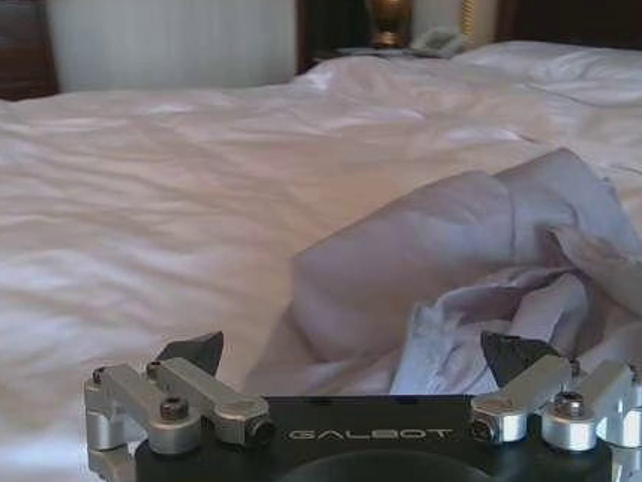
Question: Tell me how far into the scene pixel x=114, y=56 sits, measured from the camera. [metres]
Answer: about 3.374 metres

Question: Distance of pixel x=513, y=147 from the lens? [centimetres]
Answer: about 101.6 centimetres

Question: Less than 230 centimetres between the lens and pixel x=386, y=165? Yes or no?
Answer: yes

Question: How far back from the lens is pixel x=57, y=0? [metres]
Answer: about 3.116 metres

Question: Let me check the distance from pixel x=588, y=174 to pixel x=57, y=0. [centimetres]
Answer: about 333.8 centimetres

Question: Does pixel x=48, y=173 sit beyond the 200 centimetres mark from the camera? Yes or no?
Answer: no

